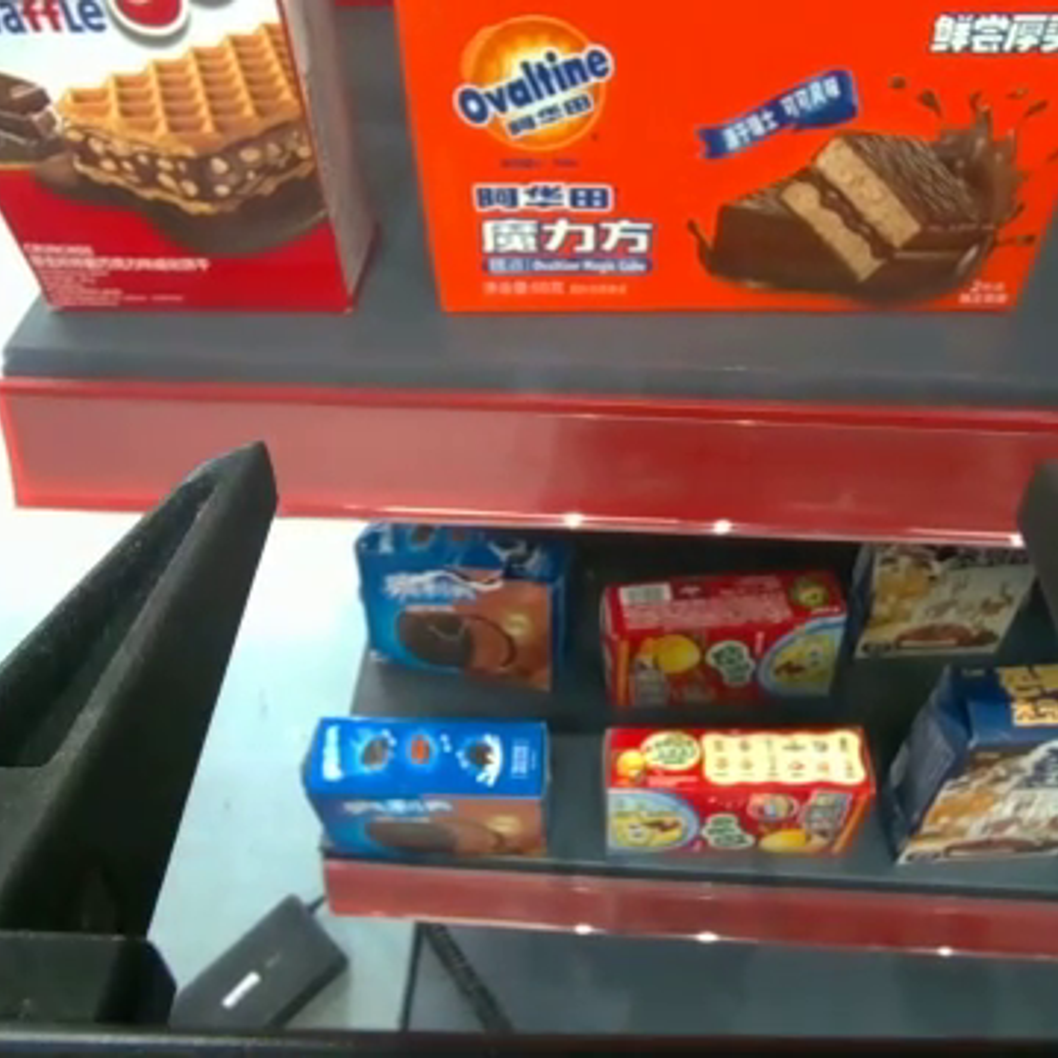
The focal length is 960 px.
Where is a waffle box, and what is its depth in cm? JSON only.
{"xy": [148, 113], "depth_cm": 23.6}
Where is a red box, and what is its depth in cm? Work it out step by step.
Location: (718, 792)
Edges: (609, 793), (874, 790)
Span in pixels = √((874 − 609)² + (793 − 790)²) = 265 px
Real span ≈ 14.2 cm
Depth = focal length × real span / span in pixels = 960 × 14.2 / 265 = 51.4 cm
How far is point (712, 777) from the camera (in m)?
0.52
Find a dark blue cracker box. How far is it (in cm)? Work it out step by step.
Location: (424, 783)
Edges: (307, 786), (545, 786)
Span in pixels = 545 − 307 = 238 px
Real span ≈ 13.0 cm
Depth = focal length × real span / span in pixels = 960 × 13.0 / 238 = 52.4 cm
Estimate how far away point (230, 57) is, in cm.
22.5
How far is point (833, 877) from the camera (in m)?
0.55
